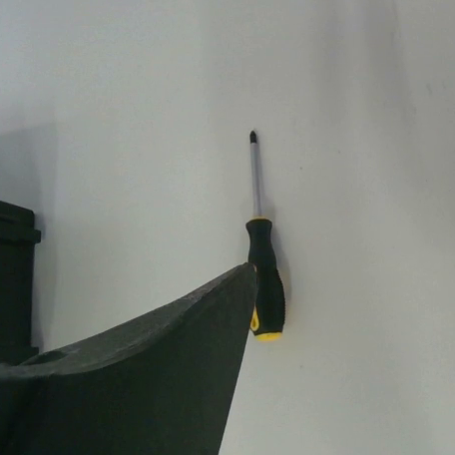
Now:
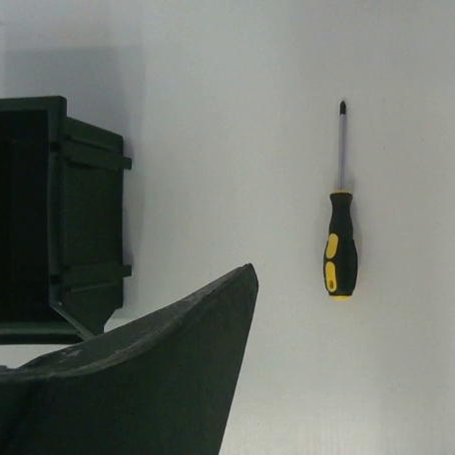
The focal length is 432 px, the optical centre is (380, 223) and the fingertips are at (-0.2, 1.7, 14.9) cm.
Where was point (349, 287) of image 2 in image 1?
[276, 323]
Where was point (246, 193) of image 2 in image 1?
[161, 243]
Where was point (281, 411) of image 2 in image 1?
out of view
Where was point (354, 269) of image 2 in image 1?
[281, 303]
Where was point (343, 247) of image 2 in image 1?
[263, 277]
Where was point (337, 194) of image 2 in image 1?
[254, 221]
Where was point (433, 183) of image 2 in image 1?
[357, 194]
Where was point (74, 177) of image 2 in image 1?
out of view
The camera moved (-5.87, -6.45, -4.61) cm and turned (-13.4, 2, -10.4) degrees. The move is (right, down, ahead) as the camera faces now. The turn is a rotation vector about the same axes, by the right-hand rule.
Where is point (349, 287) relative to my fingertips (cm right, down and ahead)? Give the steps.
In image 1: (276, 323)
Lens distortion: small
Without the rotation = (276, 323) rotated by (13.4, -2, 10.4) degrees = (255, 200)
Parallax in x = 255 − 349 = -94 px
Pixels from centre = 255 − 380 = -125 px
Depth = (focal length × move right − pixels from centre × move ahead) / parallax = (432 × (-5.87) − (-125) × (-4.61)) / (-94) = (-2535.84 − 576.25) / (-94) = -3112.09 / (-94) = 33.1 cm
Right of the camera = (x − centre x) × depth / focal length = (349 − 380) × 33.1 / 432 = -2.4 cm
Down from the camera = (y − centre y) × depth / focal length = (287 − 223) × 33.1 / 432 = 4.9 cm
From the fingertips = (right, down, depth) − fingertips = (-2.4, 4.9, 33.1) − (-0.2, 1.7, 14.9) = (-2.2, 3.2, 18.2) cm
Between the fingers? no
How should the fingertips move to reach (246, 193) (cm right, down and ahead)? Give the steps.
In image 1: (161, 243)
Lens distortion: small
Without the rotation = (161, 243) rotated by (13.4, -2, 10.4) degrees = (145, 97)
Parallax in x = 145 − 246 = -101 px
Pixels from centre = 145 − 380 = -235 px
Depth = (focal length × move right − pixels from centre × move ahead) / parallax = (432 × (-5.87) − (-235) × (-4.61)) / (-101) = (-2535.84 − 1083.35) / (-101) = -3619.19 / (-101) = 35.8 cm
Right of the camera = (x − centre x) × depth / focal length = (246 − 380) × 35.8 / 432 = -11.1 cm
Down from the camera = (y − centre y) × depth / focal length = (193 − 223) × 35.8 / 432 = -2.5 cm
From the fingertips = (right, down, depth) − fingertips = (-11.1, -2.5, 35.8) − (-0.2, 1.7, 14.9) = (-10.9, -4.2, 20.9) cm
Between the fingers? no
